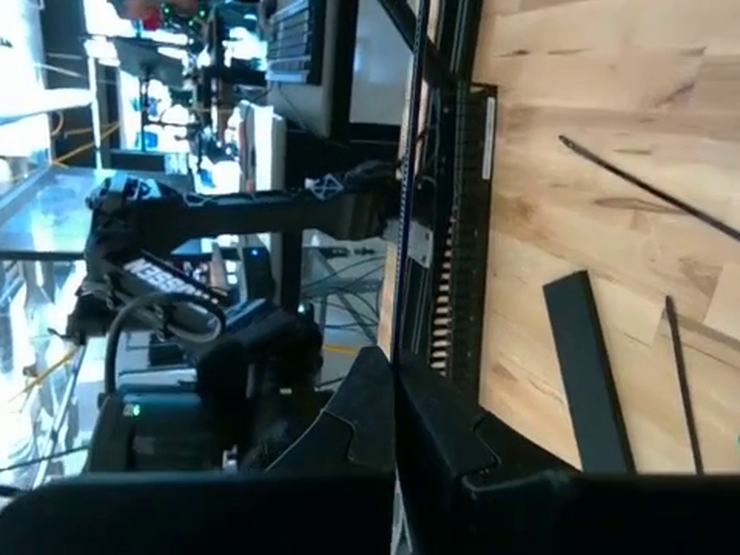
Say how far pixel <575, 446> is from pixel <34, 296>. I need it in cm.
481.8 cm

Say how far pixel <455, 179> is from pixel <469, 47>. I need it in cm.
15.6 cm

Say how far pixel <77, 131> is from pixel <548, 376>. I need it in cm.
485.0 cm

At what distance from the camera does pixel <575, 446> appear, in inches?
18.1 in

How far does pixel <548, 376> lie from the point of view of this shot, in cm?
49.3 cm

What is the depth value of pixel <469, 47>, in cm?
57.4 cm

